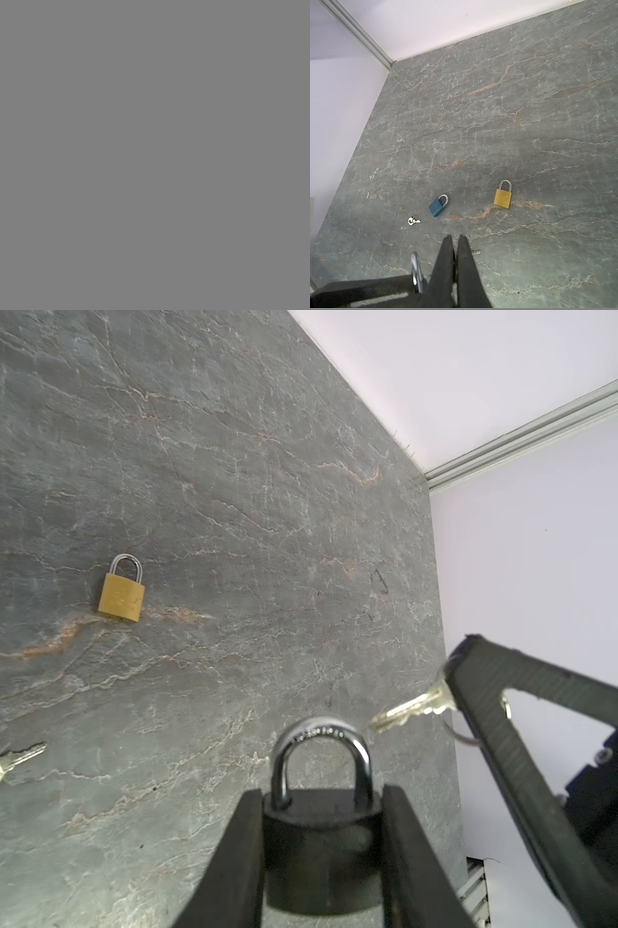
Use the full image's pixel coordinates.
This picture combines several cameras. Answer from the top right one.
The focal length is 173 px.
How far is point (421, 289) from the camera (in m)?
0.062
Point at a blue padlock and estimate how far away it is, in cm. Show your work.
Location: (436, 206)
Endpoints: (431, 212), (447, 196)
Apparent size = sqrt((447 - 431)**2 + (212 - 196)**2) = 23 px
Real size ~ 4.3 cm
Depth = focal length * real size / apparent size = 173 * 4.3 / 23 = 32.3 cm
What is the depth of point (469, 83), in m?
0.437
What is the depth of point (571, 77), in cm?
31.2
